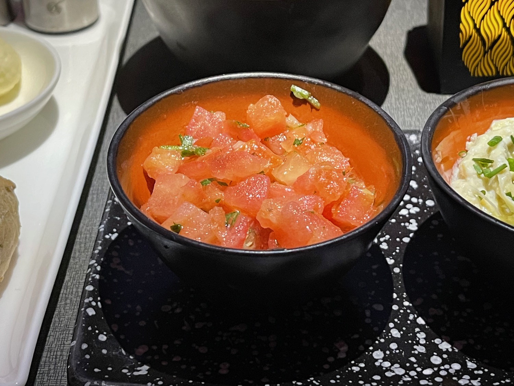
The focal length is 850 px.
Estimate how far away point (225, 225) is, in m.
0.308
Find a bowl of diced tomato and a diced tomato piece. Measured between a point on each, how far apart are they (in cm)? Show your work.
Bowl of diced tomato: at (259, 182), depth ≈ 31.7 cm
Diced tomato piece: at (298, 225), depth ≈ 29.9 cm
Difference in the image plane ≈ 2.0 cm
Depth difference = 31.7 - 29.9 = 1.8 cm
Total distance = √(difference in the image plane² + depth difference²) = √(2.0² + 1.8²) = 2.7 cm
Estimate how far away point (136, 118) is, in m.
0.340
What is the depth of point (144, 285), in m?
0.339
